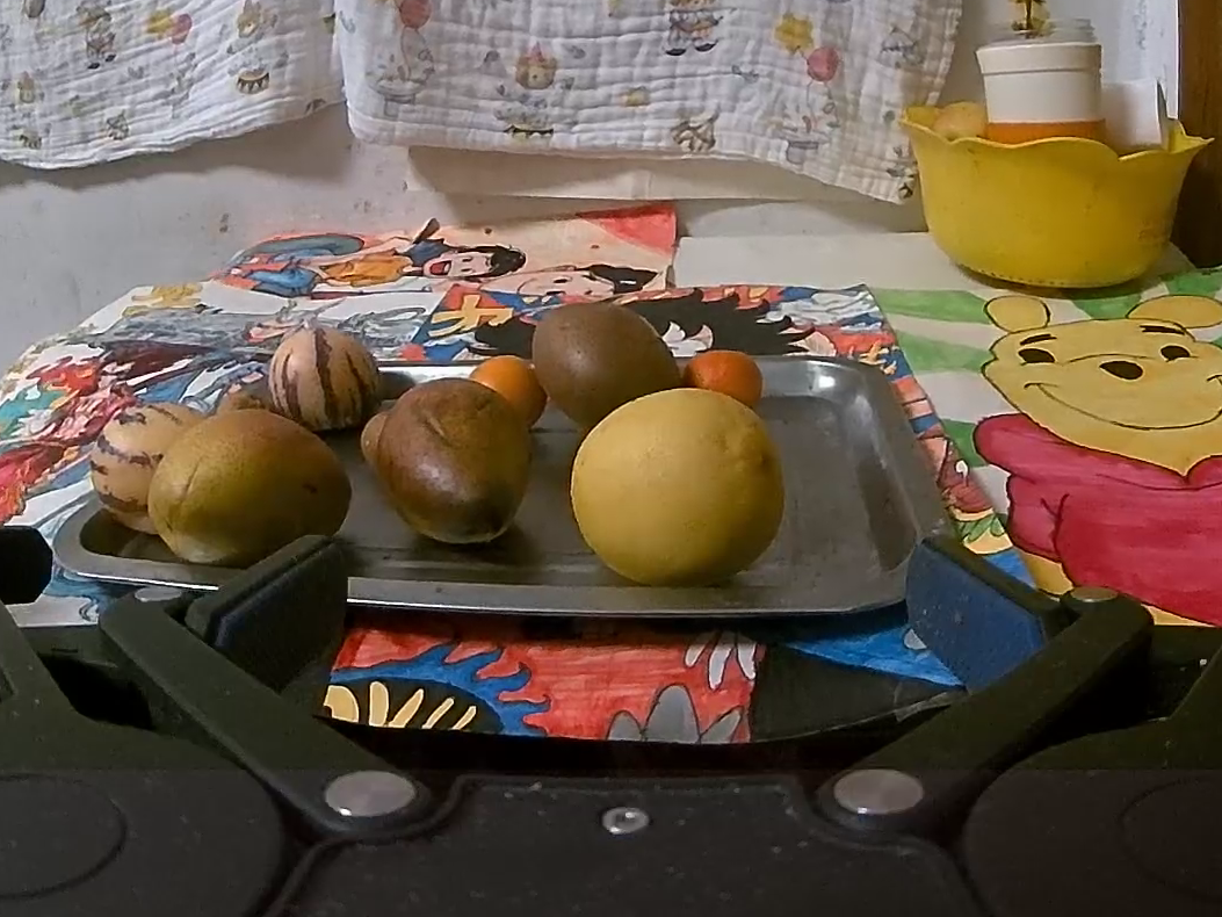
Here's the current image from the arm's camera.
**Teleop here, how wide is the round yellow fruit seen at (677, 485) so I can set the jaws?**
5.9cm

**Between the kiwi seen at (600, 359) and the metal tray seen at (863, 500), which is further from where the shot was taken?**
the kiwi

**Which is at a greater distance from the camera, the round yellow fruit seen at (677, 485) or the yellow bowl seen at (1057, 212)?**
the yellow bowl

